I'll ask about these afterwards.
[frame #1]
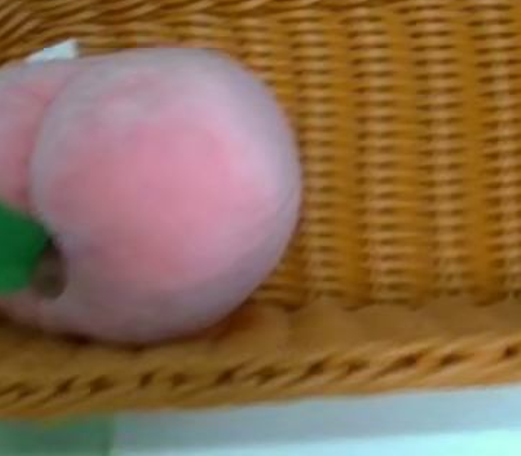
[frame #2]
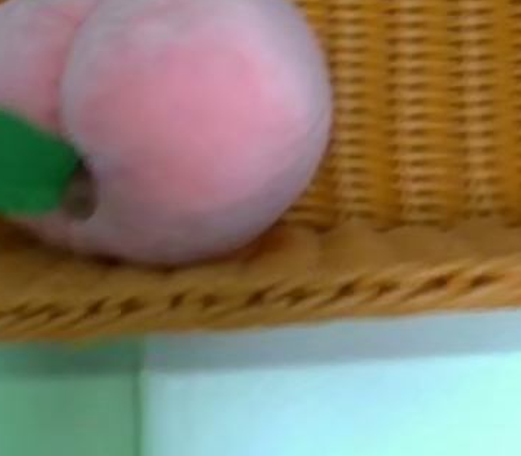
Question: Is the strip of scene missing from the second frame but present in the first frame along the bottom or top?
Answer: top

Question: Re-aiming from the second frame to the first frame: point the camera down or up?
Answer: up

